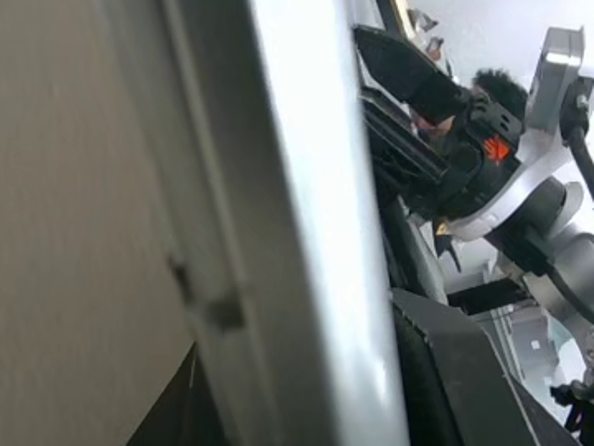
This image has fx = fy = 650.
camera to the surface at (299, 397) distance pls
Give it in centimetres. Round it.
about 5 cm
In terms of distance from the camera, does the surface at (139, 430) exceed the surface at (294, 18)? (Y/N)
Y
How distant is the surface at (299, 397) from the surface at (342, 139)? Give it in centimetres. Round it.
about 2 cm
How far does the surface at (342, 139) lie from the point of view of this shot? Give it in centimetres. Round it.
about 5 cm
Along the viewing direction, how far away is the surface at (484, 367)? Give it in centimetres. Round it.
about 7 cm
